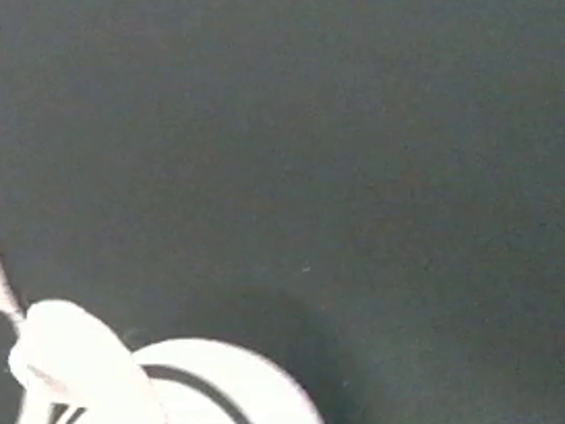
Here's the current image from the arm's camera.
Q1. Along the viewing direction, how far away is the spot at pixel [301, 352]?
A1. 21.9 centimeters

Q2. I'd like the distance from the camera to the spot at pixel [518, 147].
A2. 22.2 centimeters

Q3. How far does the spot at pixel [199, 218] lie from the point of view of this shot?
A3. 24.0 centimeters

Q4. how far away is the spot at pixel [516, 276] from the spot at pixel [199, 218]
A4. 8.7 centimeters

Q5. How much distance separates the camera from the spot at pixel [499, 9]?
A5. 23.6 centimeters

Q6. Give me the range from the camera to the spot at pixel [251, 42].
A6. 25.5 centimeters

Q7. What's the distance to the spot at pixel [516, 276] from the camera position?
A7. 21.2 centimeters

